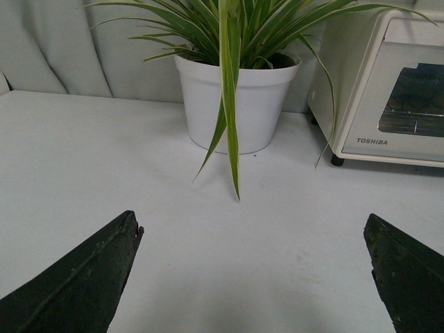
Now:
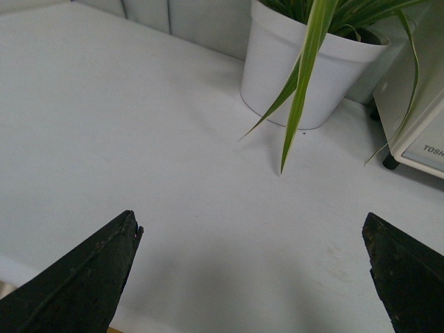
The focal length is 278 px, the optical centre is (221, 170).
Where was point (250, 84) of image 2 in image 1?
[194, 126]
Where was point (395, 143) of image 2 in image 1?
[334, 142]
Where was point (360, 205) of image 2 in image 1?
[318, 207]
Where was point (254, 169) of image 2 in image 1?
[215, 202]
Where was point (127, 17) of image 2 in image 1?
[68, 93]
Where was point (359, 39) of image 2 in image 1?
[271, 67]
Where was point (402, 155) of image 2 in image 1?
[342, 151]
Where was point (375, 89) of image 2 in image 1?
[308, 98]
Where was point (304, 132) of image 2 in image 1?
[254, 155]
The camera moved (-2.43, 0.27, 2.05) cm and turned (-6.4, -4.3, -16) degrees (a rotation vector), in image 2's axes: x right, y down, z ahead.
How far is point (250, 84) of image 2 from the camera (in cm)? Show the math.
Same point in image 1: (194, 126)
Lens distortion: small
With the camera's turn undone = (194, 126) rotated by (6.4, 4.3, 16) degrees = (232, 91)
Disparity in x = 232 - 250 = -18 px
Pixels from centre = 232 - 221 = 11 px
Depth = (focal length · move right - pixels from centre · move ahead) / disparity = (278 · (-2.43) - 11 · 2.05) / (-18) = (-675.54 - 22.55) / (-18) = -698.09 / (-18) = 38.8 cm
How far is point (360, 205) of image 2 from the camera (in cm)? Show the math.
Same point in image 1: (318, 207)
Lens distortion: small
With the camera's turn undone = (318, 207) rotated by (6.4, 4.3, 16) degrees = (330, 205)
Disparity in x = 330 - 360 = -30 px
Pixels from centre = 330 - 221 = 109 px
Depth = (focal length · move right - pixels from centre · move ahead) / disparity = (278 · (-2.43) - 109 · 2.05) / (-30) = (-675.54 - 223.45) / (-30) = -898.99 / (-30) = 30.0 cm
